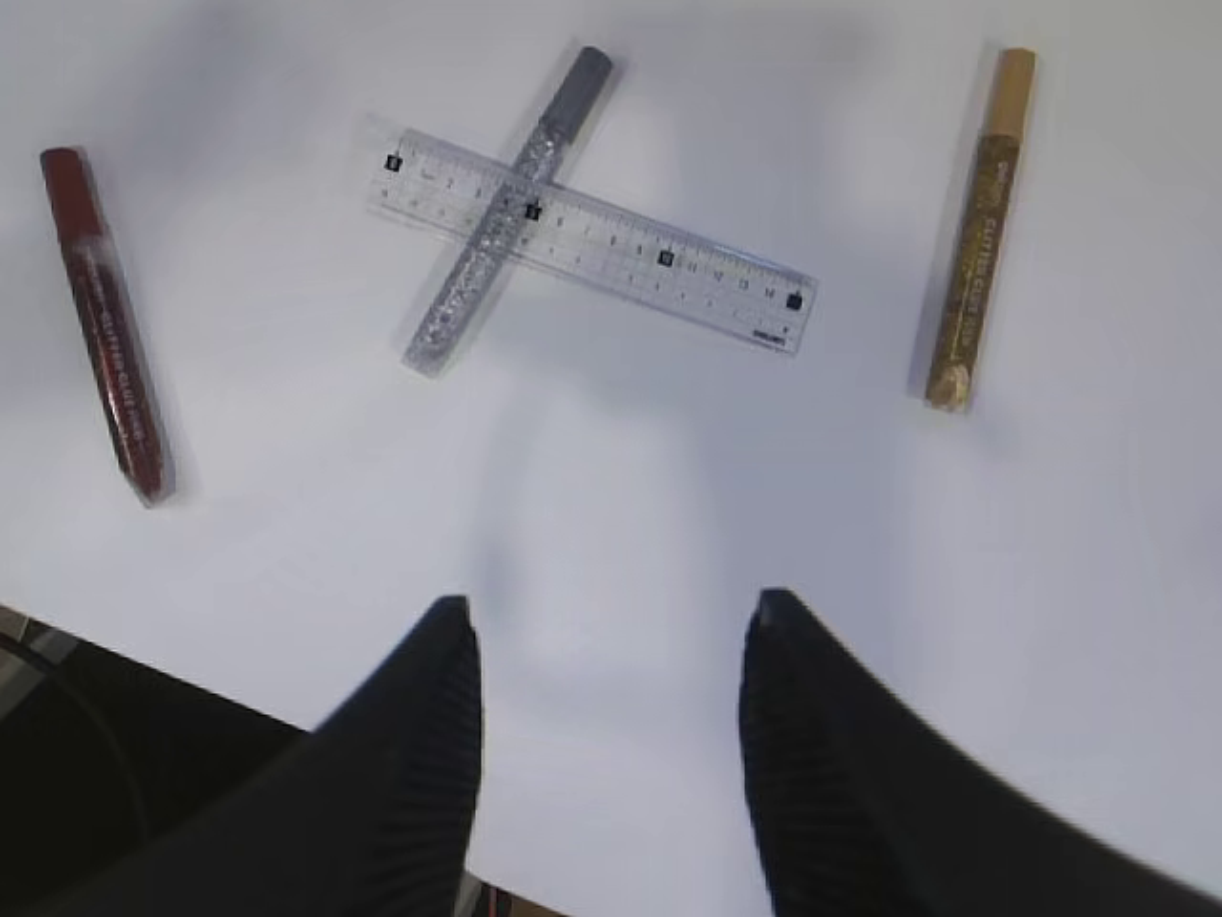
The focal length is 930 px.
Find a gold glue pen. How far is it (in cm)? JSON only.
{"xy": [980, 226], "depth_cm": 33.4}
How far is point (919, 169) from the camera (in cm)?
34.6
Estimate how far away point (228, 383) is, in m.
0.344
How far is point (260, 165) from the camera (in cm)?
34.7
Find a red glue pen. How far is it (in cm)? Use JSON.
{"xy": [107, 323], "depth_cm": 33.1}
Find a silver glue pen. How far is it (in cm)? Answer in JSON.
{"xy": [506, 209], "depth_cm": 33.9}
